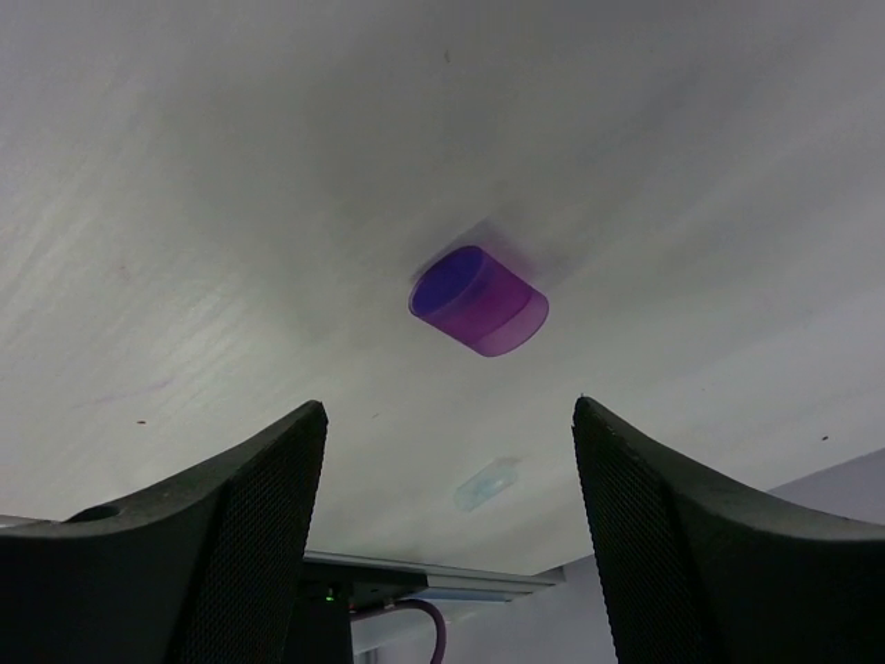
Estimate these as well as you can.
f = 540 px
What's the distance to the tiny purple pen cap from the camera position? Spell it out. Fourteen centimetres.
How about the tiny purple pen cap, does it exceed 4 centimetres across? Nope.
